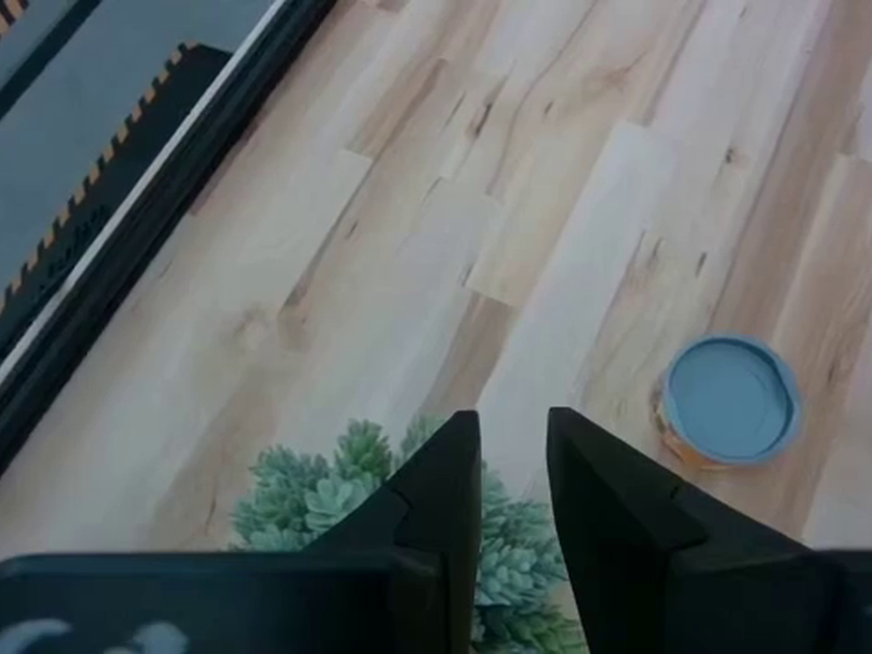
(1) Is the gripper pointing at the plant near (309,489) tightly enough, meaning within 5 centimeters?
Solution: No
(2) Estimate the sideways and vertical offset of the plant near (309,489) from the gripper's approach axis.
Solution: Left by 0.062 meters / down by 0.065 meters.
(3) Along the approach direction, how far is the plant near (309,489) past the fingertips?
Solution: Roughly 0.076 meters.
